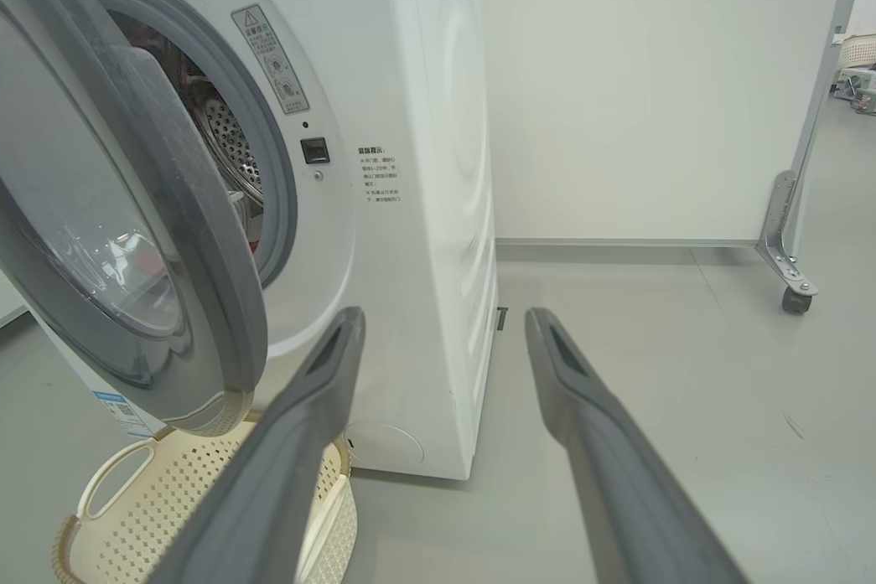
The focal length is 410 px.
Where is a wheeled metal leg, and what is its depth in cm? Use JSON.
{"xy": [800, 292], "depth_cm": 72.7}
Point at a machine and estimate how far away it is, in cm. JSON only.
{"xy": [163, 130], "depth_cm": 19.1}
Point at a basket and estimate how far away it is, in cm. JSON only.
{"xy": [111, 545], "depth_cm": 44.3}
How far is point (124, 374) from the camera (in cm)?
43.2
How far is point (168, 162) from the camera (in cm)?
19.2
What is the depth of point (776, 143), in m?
0.740
